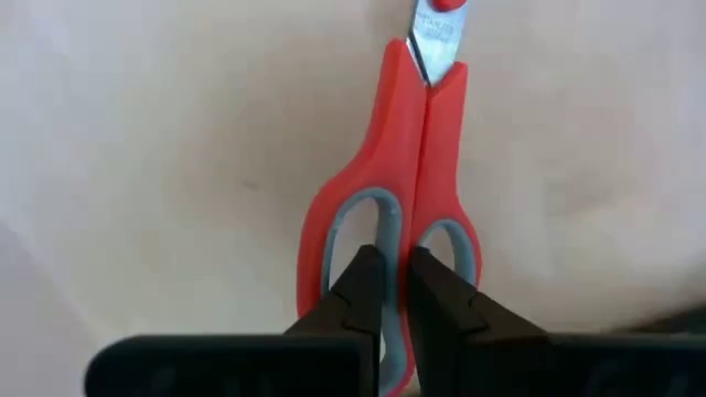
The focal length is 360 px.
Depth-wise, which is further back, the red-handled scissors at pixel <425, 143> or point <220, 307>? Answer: Point <220, 307>.
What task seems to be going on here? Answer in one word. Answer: Grasping
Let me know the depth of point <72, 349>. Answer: 5.7 inches.
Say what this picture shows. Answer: A black gripper has its fingers at the handles of a pair of red and grey scissors over a pale surface.
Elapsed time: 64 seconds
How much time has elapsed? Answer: 64 seconds
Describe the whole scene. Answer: A black gripper reaches in from the bottom of the view, with its two fingers at the handles of a pair of red and grey scissors. The scissors are closed and point toward the top of the picture. The background is a pale, blurry surface with a dark shape at the lower right edge.
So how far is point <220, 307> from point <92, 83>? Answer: 3.6 inches.
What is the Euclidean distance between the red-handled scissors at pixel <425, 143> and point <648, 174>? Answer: 4.4 inches.
